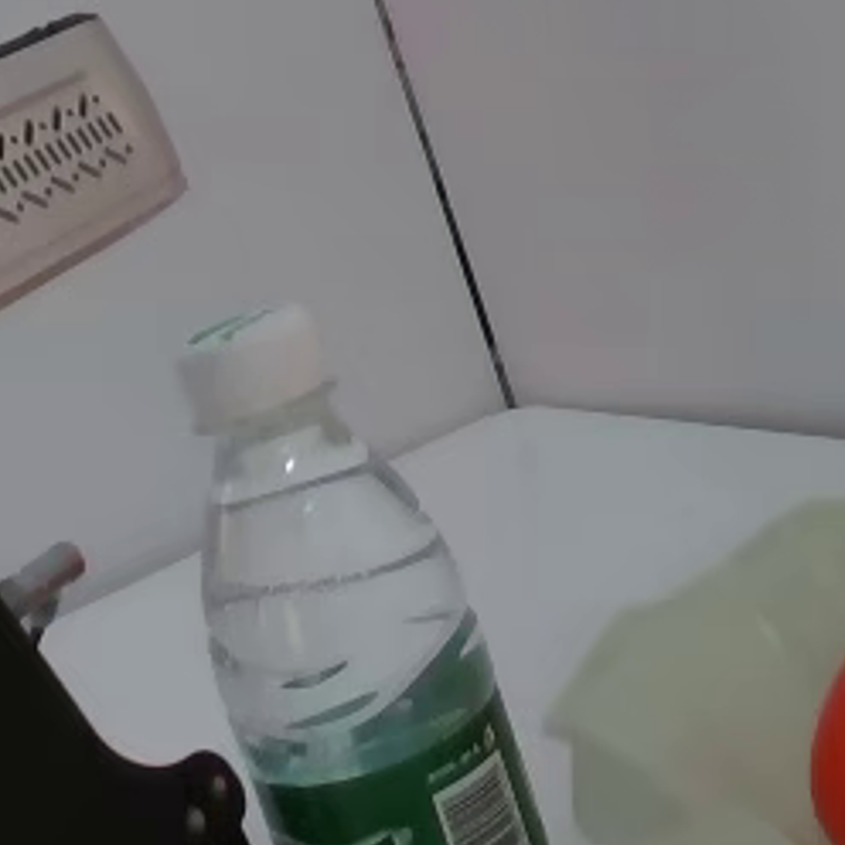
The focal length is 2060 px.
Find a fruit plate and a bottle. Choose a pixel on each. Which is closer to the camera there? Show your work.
Fruit plate: at (689, 703), depth ≈ 53.9 cm
Bottle: at (349, 652), depth ≈ 45.0 cm
Depths: 45.0 < 53.9
Answer: bottle
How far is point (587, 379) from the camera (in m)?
0.99
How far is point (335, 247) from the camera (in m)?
1.01
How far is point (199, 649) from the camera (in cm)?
82.8
